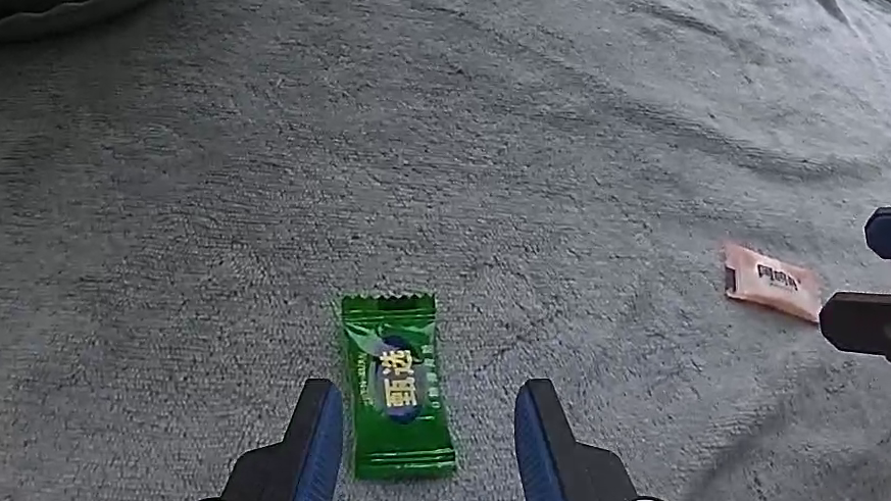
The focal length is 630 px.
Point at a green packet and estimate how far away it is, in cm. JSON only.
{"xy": [403, 439], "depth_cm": 14.6}
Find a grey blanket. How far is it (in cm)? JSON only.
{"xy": [534, 111], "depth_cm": 21.9}
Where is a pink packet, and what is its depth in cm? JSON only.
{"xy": [755, 278], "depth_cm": 20.3}
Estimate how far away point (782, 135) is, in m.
0.254
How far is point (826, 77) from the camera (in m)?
0.301
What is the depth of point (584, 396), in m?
0.167
